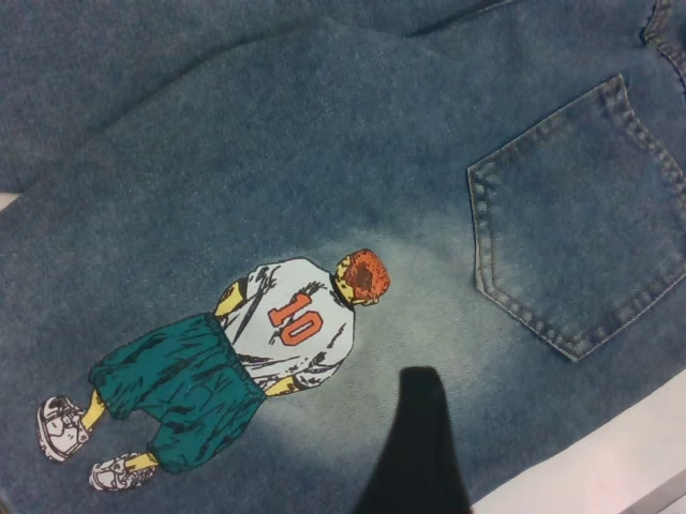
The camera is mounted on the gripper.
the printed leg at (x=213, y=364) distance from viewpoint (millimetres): 291
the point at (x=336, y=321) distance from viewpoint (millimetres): 300
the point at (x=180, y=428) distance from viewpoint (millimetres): 287
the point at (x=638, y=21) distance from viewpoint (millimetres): 328
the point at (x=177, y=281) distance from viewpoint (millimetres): 295
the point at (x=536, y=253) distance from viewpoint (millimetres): 314
